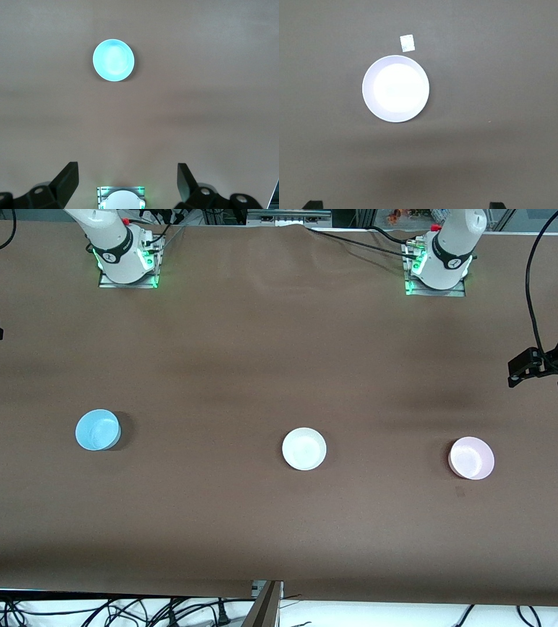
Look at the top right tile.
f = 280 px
Operator: width of the pink bowl @ column 396, row 89? Tell me briefly.
Robot: My estimate is 126mm.
